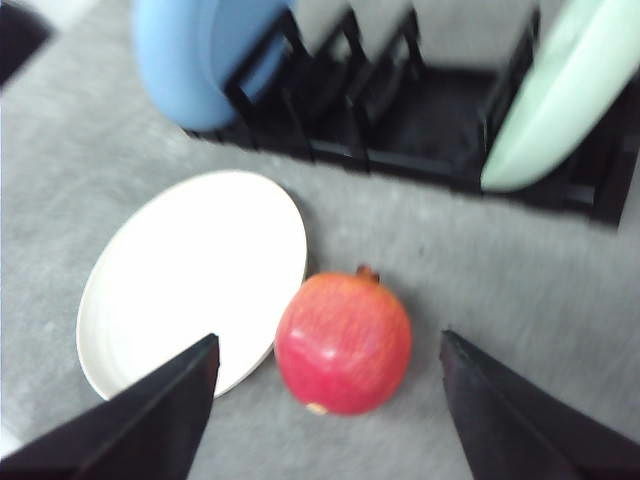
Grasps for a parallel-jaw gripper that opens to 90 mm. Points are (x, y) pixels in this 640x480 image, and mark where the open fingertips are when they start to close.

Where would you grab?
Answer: [[289, 406], [398, 287]]

